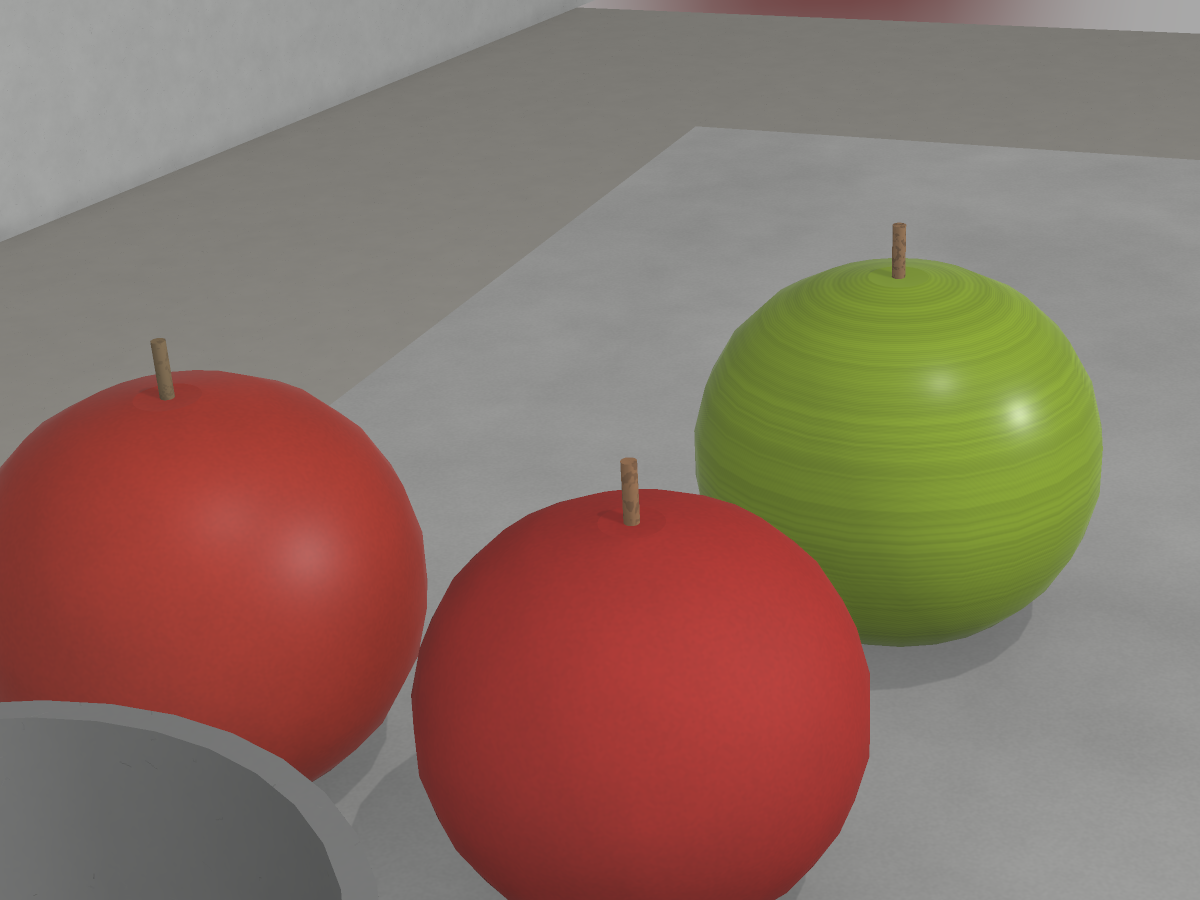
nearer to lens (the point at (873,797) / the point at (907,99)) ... The point at (873,797).
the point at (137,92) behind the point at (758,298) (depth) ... 312.2 centimeters.
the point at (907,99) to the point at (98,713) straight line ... 395.3 centimeters.
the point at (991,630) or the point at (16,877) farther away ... The point at (991,630).
